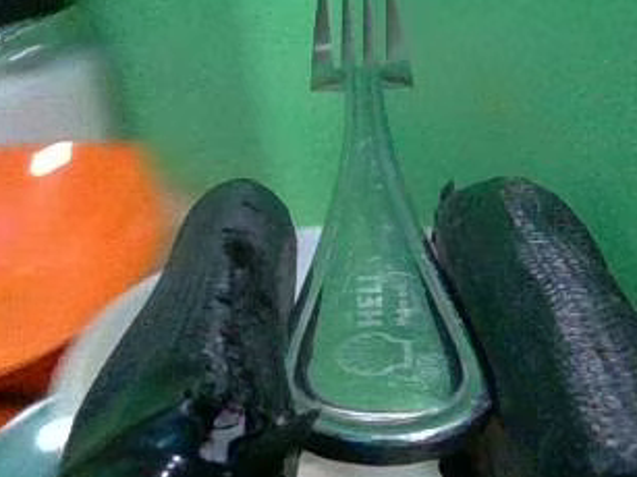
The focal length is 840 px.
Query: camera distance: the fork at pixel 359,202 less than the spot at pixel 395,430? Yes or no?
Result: no
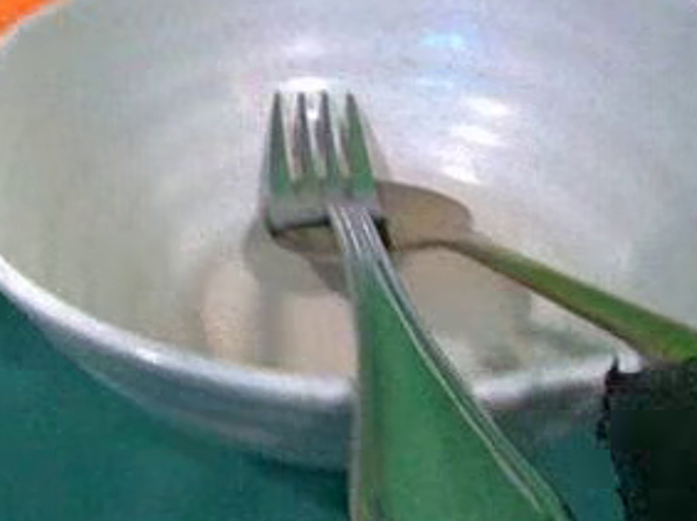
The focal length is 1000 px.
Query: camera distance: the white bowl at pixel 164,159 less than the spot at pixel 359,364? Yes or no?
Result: no
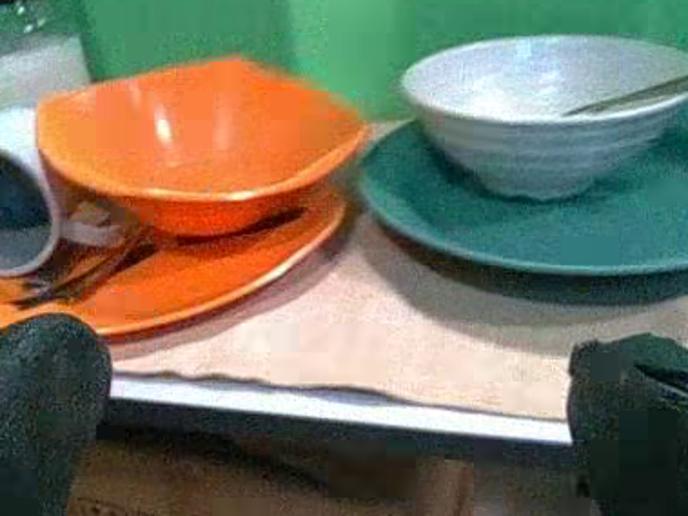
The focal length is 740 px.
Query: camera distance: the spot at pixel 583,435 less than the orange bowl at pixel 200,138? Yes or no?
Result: yes
